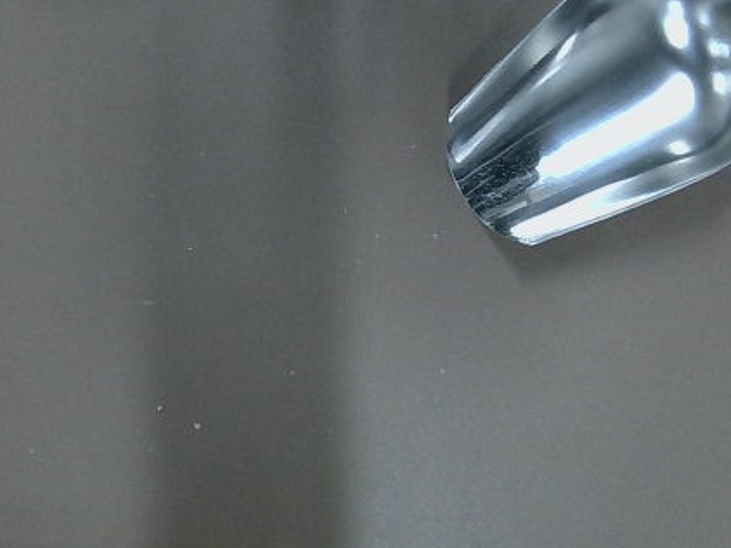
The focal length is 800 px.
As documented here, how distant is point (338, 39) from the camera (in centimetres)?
37.2

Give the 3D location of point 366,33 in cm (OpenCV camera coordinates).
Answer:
(0.1, -11.1, 37.1)

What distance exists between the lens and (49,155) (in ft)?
1.273

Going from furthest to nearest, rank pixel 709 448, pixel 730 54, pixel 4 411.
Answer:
pixel 4 411 > pixel 709 448 > pixel 730 54

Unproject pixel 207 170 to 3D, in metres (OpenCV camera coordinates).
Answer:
(-0.073, -0.048, 0.380)

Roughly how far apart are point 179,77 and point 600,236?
8.22 inches

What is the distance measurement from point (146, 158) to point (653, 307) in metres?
0.246

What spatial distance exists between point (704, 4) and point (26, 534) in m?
0.388

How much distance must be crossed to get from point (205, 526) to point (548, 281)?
197mm

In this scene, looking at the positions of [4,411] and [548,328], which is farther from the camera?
[4,411]

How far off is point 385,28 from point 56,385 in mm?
227

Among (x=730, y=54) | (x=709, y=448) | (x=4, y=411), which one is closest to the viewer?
(x=730, y=54)

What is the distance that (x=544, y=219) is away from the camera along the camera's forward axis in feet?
1.151

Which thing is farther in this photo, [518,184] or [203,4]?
[203,4]

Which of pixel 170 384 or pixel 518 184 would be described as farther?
pixel 170 384

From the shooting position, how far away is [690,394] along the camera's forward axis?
0.359 m

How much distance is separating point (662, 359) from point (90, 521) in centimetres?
27.8

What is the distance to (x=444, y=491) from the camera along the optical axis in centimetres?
37.2

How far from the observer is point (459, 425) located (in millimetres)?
371

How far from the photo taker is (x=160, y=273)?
1.259ft

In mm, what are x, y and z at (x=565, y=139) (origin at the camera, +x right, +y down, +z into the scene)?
(87, -59, 342)

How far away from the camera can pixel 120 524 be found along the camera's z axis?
0.389 metres

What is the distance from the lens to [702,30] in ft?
1.068
